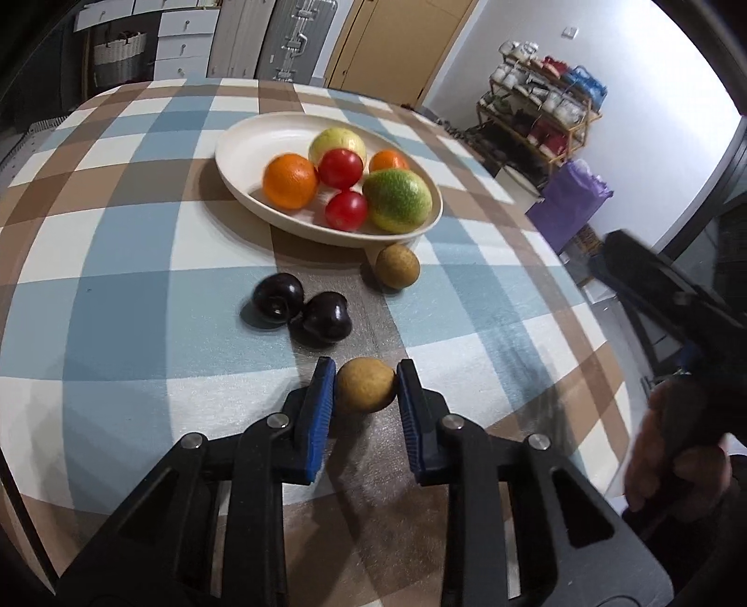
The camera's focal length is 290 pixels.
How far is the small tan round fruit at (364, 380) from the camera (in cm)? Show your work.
Actual size ~ 2.4 cm
Edges: (364, 356), (366, 414)
Apparent size = sqrt((366 - 364)**2 + (414 - 356)**2) = 58 px
Depth = focal length * actual size / apparent size = 290 * 2.4 / 58 = 12.0 cm
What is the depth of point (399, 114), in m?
0.480
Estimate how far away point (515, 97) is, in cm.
128.3
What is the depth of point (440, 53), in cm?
177.1
